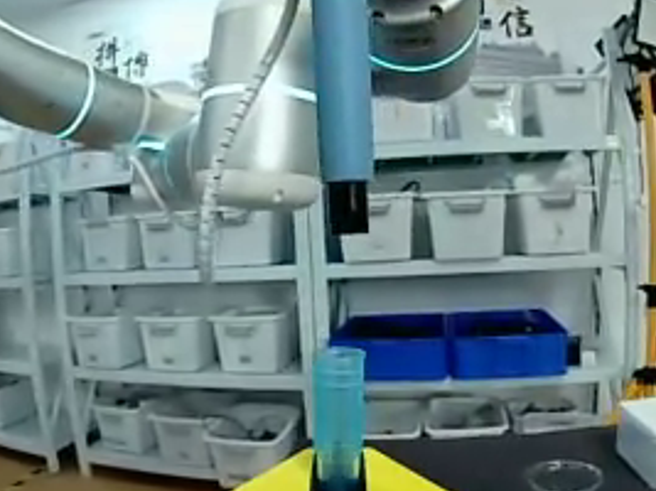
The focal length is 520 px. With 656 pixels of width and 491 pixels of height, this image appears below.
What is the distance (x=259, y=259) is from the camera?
1974mm

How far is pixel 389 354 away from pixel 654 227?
1031mm

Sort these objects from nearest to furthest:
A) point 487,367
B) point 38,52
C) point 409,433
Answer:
point 38,52
point 487,367
point 409,433

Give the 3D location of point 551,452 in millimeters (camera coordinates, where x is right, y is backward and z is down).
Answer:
(286, -581, 264)

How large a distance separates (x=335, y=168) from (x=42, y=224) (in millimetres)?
2716

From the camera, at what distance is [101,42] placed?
268.6cm

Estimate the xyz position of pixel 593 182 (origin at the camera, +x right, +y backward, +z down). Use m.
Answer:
(1.114, -1.973, -0.273)

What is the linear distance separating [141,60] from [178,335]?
1.58m

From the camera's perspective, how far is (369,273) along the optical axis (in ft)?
5.90

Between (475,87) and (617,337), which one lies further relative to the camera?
(617,337)

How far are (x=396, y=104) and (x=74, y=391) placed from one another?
1.88 metres

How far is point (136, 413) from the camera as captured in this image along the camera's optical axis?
6.831 ft

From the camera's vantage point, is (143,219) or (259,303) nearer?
(143,219)

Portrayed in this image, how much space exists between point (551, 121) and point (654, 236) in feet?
1.82

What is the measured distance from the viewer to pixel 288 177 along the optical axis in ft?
1.20

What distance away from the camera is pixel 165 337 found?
2015 mm

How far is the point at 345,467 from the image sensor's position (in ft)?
0.34

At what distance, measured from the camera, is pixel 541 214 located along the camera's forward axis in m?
1.66

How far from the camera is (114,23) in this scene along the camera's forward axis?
2674 mm

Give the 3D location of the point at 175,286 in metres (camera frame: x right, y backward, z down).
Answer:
(-0.759, -2.501, 0.197)

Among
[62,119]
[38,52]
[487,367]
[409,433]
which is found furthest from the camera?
[409,433]

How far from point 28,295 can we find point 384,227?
1.65 metres

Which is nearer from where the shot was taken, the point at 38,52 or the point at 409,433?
the point at 38,52
